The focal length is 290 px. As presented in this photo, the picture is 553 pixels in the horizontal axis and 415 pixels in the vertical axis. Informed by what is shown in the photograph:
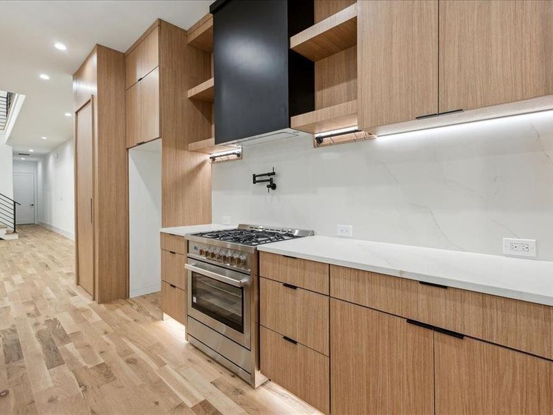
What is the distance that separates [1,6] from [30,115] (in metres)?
4.40

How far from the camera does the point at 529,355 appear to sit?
966 millimetres

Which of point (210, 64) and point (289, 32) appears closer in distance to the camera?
point (289, 32)

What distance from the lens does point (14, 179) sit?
12.4 metres

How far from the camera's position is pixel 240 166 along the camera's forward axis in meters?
2.96

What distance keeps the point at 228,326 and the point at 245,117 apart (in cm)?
159

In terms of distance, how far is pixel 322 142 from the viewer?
223 cm

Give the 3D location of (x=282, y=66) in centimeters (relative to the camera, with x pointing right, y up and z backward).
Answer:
(4, 100, -206)

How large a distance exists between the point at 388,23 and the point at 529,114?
2.76ft

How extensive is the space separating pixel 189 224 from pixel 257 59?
1.85m

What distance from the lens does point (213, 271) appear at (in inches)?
85.9

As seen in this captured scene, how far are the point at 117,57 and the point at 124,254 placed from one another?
2.36 meters

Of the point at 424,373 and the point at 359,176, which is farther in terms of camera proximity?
the point at 359,176

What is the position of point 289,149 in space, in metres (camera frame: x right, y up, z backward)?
(0.11, 0.49, -2.49)

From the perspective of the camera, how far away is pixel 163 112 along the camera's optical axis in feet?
9.79

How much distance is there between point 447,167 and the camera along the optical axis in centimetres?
166

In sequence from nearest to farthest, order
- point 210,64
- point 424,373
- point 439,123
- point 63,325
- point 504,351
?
point 504,351 → point 424,373 → point 439,123 → point 63,325 → point 210,64

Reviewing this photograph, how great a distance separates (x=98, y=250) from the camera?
337 cm

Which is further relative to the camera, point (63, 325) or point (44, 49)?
point (44, 49)

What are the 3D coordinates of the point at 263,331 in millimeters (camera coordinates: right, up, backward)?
(-81, -801, -1882)

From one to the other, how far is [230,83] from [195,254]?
147cm

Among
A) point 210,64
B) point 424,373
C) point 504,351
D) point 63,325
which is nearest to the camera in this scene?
point 504,351

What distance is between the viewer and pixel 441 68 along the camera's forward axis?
1372mm
